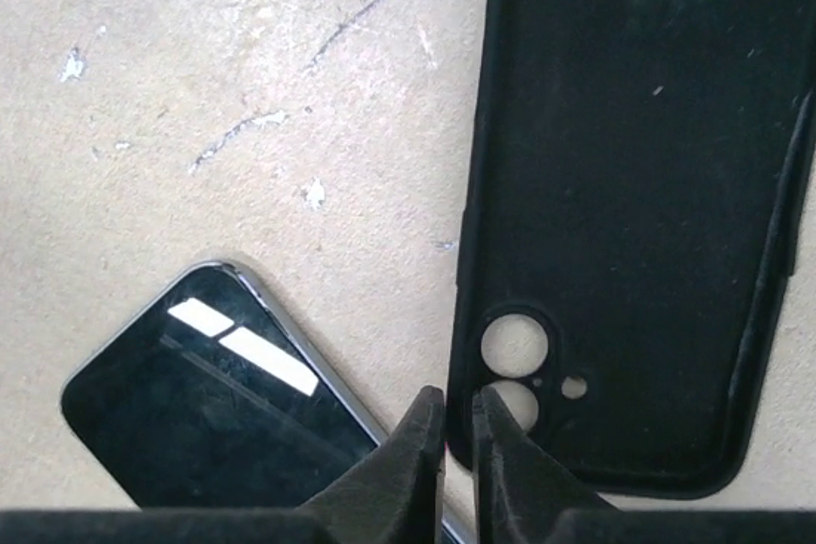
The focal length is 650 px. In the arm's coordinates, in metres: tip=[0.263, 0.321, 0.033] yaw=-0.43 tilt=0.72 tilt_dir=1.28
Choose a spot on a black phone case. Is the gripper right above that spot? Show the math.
Black phone case: pixel (655, 70)
Going straight down, the gripper lands at: (467, 380)
Offset right in the image: about 0.044 m
Offset up in the image: about 0.075 m
Image right, in the arm's axes = (cos(yaw), sin(yaw)) = (cos(-0.43), sin(-0.43)) = (0.909, -0.417)
Image up, in the arm's axes = (-sin(yaw), cos(yaw)) = (0.417, 0.909)
Move = offset right * image right + offset up * image up = 0.044 * (0.909, -0.417) + 0.075 * (0.417, 0.909) = (0.071, 0.050) m
Target = tip + move = (0.263, 0.321) + (0.071, 0.050) = (0.334, 0.371) m
Length of the move = sqrt(0.071^2 + 0.050^2) = 0.087 m
Lined up (within 0.02 m)? 0.087 >= 0.02, so no
